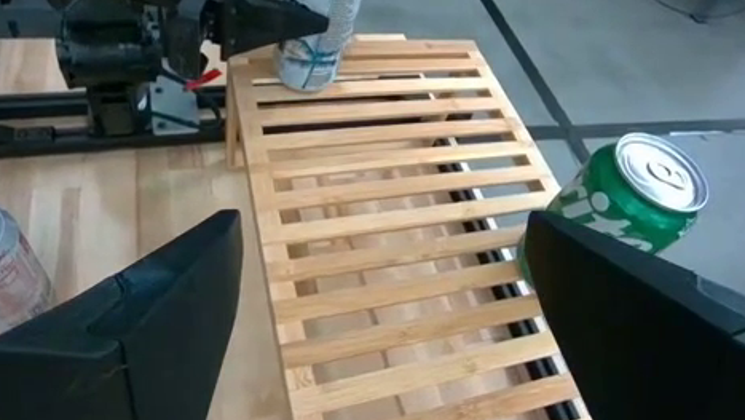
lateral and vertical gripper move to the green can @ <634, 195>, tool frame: right by 0.143 m / down by 0.066 m
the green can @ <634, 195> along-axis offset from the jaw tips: 0.157 m
